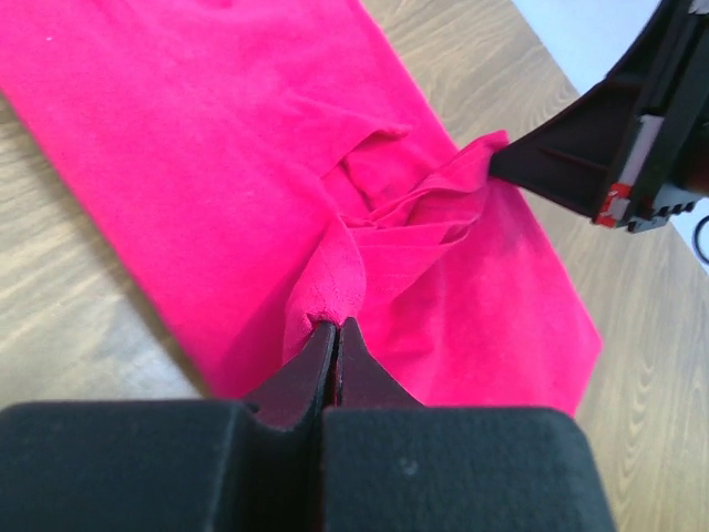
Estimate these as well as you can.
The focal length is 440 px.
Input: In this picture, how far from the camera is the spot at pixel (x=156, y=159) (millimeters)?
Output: I'd say 191 millimeters.
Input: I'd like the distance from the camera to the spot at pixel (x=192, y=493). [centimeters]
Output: Somewhere near 3.0 centimeters.
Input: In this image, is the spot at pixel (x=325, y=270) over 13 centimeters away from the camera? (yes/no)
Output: yes
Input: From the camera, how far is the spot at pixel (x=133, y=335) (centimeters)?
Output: It's about 16.4 centimeters away.
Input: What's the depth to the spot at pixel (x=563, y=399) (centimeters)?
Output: Looks like 26.6 centimeters.
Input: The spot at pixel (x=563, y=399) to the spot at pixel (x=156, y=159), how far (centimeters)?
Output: The distance is about 26.3 centimeters.
